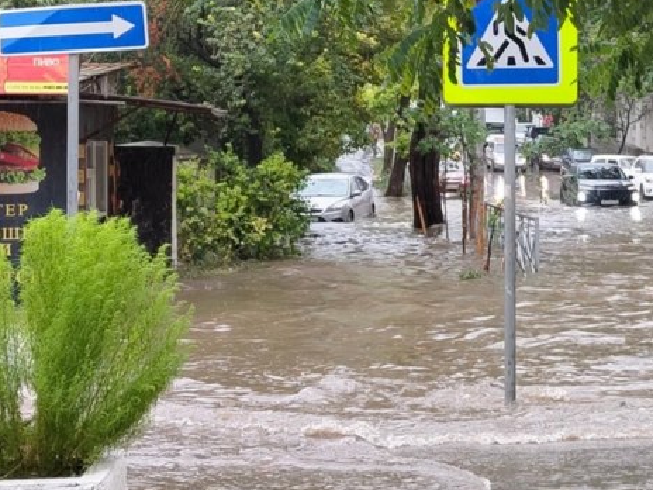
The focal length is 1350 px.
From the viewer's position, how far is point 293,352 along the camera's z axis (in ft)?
44.3

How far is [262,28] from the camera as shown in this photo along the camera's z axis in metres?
22.1

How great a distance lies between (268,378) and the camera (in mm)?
12016

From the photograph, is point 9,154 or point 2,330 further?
point 9,154

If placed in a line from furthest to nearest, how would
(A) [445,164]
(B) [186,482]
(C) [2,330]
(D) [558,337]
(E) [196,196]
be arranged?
1. (A) [445,164]
2. (E) [196,196]
3. (D) [558,337]
4. (B) [186,482]
5. (C) [2,330]

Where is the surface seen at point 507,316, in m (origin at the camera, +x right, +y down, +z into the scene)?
(1.26, 0.49, 9.30)

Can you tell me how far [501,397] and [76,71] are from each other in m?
4.58

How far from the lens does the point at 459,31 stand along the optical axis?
6.85m

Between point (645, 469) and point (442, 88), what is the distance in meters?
3.12

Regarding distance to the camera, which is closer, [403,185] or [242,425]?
[242,425]

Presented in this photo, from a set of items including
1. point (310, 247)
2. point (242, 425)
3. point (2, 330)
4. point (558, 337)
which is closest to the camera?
point (2, 330)

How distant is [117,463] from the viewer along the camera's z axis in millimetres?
6430

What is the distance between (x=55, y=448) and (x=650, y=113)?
73.2 m

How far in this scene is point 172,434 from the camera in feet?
30.9

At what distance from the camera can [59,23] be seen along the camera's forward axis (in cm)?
770

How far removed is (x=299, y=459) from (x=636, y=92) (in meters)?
3.12

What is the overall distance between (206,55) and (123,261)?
58.2 feet

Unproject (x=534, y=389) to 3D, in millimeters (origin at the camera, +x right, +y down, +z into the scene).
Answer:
(1713, 1192, 11034)

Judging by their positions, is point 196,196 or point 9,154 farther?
point 196,196

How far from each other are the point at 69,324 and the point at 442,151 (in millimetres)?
22399

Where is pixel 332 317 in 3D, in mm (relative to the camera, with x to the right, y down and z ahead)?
(78, 878, 16339)

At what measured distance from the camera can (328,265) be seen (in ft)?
76.5

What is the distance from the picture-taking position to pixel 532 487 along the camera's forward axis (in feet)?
24.5
